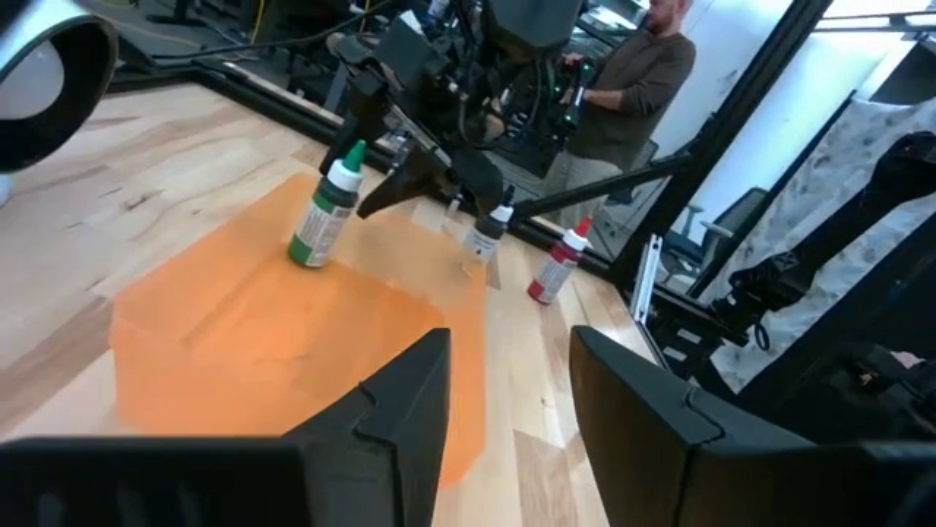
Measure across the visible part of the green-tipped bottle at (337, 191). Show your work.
Physical span: about 12.2 cm
Edge pixels: (302, 264), (363, 141)
Apparent span = sqrt((363 - 302)^2 + (264 - 141)^2) = 137 px
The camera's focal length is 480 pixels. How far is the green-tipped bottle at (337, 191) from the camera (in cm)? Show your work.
Distance from the camera = focal length * physical span / apparent span = 480 * 12.2 / 137 = 42.7 cm
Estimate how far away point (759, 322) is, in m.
0.900
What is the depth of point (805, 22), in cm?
65.9
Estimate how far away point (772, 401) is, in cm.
225.9
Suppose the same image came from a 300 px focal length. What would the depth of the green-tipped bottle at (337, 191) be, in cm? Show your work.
Distance from the camera = focal length * physical span / apparent span = 300 * 12.2 / 137 = 26.7 cm
